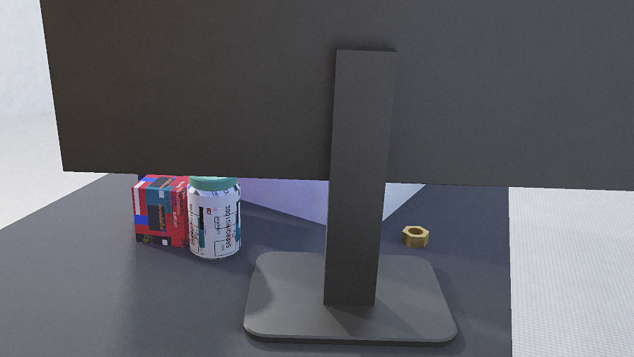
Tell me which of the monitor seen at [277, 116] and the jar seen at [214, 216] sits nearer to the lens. the monitor
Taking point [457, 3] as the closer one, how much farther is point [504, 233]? 28.7 cm
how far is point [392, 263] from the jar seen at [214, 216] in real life 22.5 cm
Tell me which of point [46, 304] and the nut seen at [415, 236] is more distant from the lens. the nut seen at [415, 236]
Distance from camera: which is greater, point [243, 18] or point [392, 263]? point [392, 263]
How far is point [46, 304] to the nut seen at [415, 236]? 44.8 cm
